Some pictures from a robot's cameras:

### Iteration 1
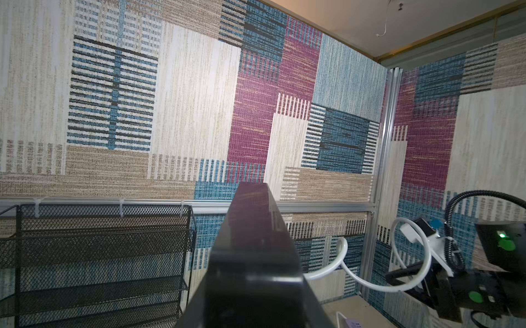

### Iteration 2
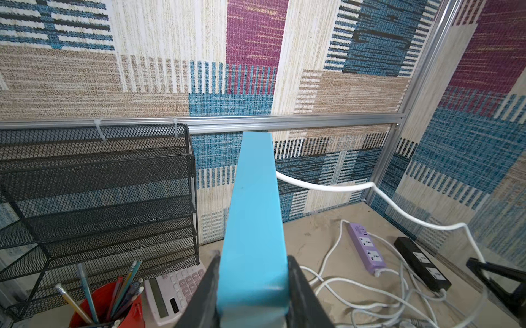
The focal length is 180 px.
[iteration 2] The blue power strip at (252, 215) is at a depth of 11 cm.
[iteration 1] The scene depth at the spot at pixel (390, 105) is 82 cm.
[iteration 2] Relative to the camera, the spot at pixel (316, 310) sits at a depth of 6 cm.
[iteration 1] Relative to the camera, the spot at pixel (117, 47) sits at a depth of 37 cm.
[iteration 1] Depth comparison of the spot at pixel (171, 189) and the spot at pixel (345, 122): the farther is the spot at pixel (345, 122).
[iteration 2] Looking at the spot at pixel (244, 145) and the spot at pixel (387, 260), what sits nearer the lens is the spot at pixel (244, 145).
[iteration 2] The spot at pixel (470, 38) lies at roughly 56 cm from the camera.
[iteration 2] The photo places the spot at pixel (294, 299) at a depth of 7 cm.
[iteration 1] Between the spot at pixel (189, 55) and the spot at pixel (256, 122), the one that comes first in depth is the spot at pixel (189, 55).
